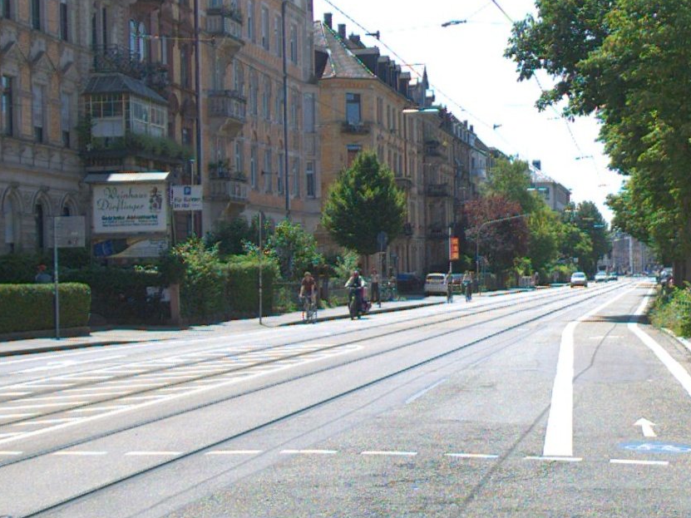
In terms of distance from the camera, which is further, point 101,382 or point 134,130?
point 134,130

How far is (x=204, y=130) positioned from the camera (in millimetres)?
64212

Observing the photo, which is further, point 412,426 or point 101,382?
point 101,382

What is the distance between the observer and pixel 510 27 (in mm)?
46407

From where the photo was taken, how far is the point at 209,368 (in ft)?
76.2

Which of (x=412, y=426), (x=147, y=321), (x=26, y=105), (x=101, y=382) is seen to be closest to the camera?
(x=412, y=426)

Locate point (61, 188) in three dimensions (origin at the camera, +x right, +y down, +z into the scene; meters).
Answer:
(-10.16, -2.41, 49.46)

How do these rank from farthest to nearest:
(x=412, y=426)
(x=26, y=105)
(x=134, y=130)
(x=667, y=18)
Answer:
(x=134, y=130) → (x=26, y=105) → (x=667, y=18) → (x=412, y=426)

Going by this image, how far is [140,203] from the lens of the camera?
43991 millimetres

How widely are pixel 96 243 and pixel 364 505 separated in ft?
119

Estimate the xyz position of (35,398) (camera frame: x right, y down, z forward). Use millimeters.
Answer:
(-4284, 1846, 19087)

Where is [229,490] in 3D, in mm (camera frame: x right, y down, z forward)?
(-840, 1611, 9913)

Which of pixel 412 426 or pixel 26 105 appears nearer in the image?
pixel 412 426

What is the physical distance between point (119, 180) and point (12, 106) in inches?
152

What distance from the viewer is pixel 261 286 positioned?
148 feet

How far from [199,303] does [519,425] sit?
32283 millimetres

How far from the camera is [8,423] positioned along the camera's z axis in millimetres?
15717

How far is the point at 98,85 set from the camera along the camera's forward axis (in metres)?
51.7

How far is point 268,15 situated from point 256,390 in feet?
195

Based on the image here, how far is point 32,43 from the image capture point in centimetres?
4759

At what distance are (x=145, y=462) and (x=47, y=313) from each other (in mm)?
24280

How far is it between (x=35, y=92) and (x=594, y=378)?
33.3m

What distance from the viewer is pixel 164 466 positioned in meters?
11.6
